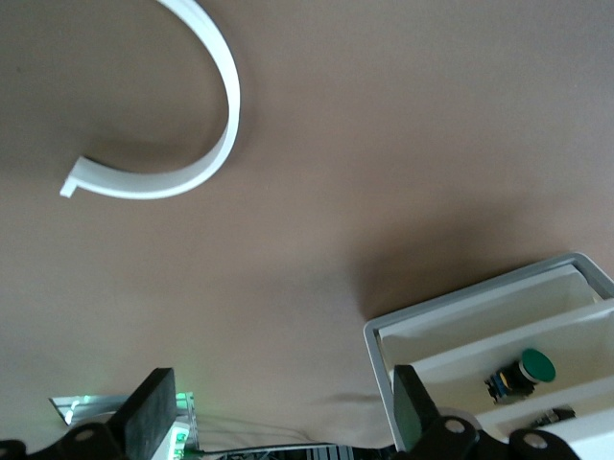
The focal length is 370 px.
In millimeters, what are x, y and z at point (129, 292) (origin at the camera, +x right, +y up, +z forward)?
(-194, -63, 398)

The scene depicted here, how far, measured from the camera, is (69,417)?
56.0 centimetres

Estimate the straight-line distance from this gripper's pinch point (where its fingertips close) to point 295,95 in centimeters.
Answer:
20.2

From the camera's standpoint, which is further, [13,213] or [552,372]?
[552,372]

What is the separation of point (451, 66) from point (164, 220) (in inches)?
10.77

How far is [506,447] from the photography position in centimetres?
10.1

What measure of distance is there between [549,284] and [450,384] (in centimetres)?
16.6

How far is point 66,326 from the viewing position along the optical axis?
0.42m

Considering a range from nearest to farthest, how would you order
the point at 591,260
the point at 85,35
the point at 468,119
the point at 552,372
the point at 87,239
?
the point at 85,35 < the point at 468,119 < the point at 87,239 < the point at 552,372 < the point at 591,260

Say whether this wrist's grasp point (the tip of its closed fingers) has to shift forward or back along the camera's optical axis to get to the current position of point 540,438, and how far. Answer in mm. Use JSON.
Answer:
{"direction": "back", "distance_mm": 70}

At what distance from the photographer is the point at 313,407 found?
640 mm

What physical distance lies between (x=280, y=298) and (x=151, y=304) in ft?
0.48

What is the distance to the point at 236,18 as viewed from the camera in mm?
241

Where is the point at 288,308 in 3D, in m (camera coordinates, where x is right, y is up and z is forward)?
(-0.026, -0.089, 0.448)

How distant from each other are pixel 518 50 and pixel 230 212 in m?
0.27

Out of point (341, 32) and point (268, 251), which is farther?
point (268, 251)

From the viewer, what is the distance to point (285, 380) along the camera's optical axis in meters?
0.57

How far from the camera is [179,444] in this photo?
24.21 inches

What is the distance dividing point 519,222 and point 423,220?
11.2cm

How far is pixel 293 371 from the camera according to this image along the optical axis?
549 mm

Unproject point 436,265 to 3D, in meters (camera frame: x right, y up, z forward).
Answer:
(0.147, -0.037, 0.430)

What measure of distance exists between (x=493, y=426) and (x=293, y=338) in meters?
0.25

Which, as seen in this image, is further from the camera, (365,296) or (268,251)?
(365,296)

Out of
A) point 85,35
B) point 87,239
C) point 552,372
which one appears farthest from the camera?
point 552,372

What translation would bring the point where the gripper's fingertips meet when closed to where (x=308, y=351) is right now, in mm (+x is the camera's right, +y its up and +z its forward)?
(8, -101, 354)

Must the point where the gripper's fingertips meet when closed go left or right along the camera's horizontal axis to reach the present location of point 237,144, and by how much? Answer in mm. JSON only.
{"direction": "left", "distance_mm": 48}

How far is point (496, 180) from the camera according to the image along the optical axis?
357 millimetres
